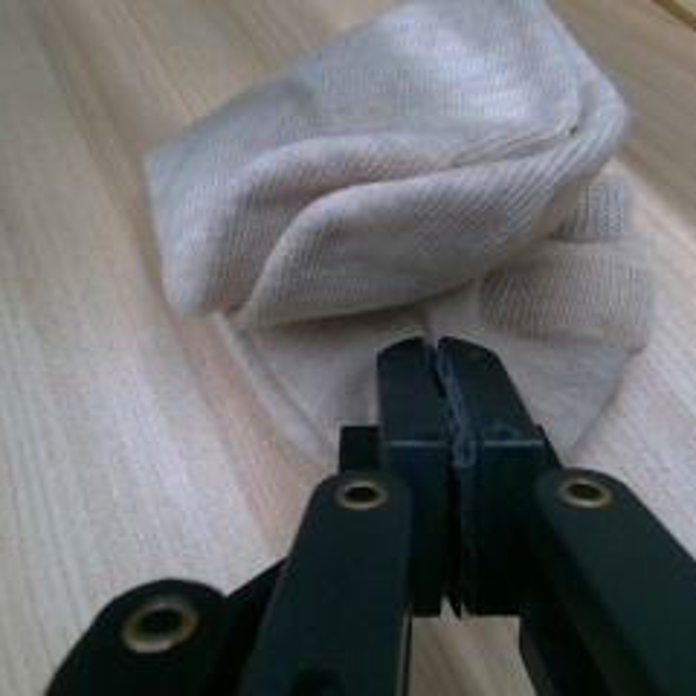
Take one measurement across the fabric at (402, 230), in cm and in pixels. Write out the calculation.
True size: about 7.4 cm
Edge pixels: (163, 261), (627, 202)
Size in the image = sqrt((627 - 163)^2 + (261 - 202)^2) = 468 px
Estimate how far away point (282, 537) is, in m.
0.110
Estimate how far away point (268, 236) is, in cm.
8.8
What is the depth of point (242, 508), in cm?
11.3
